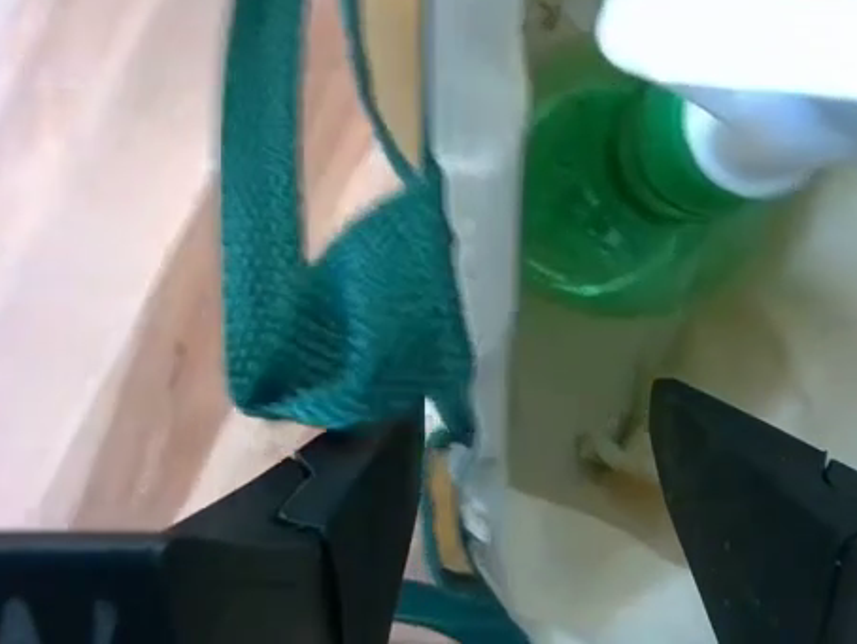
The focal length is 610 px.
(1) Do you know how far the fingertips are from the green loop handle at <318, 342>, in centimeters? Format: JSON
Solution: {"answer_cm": 4.3}
